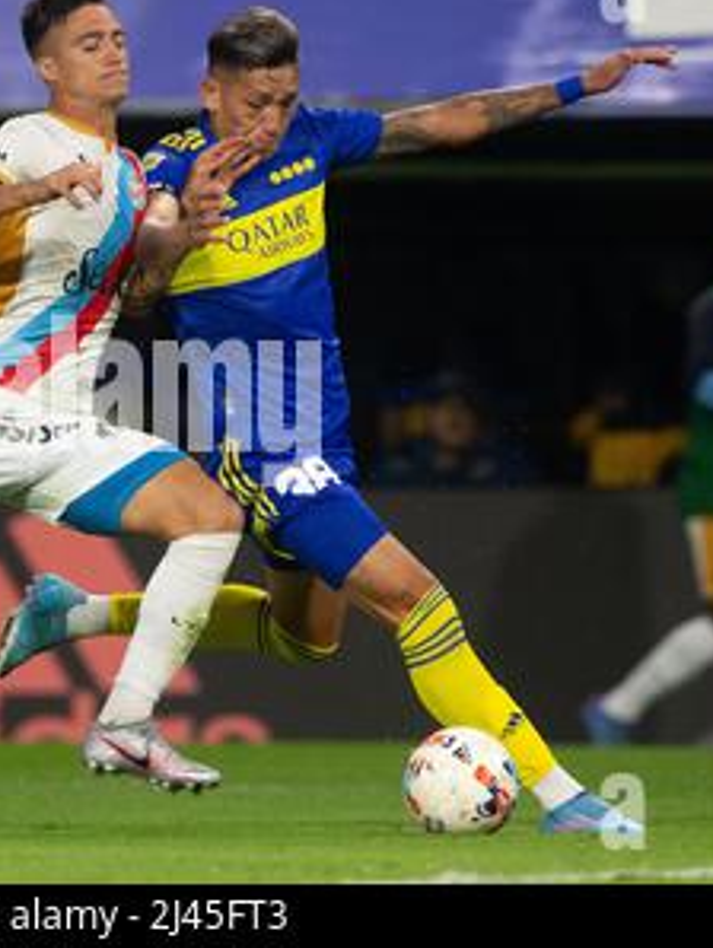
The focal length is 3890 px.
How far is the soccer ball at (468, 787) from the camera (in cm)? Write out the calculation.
Opposite edges: (401, 781), (520, 781)
Physical size ≈ 30.7 cm
Size in the image = 520 - 401 = 119 px
Depth = focal length · physical size / size in the image = 3890 · 30.7 / 119 = 1003.6 cm
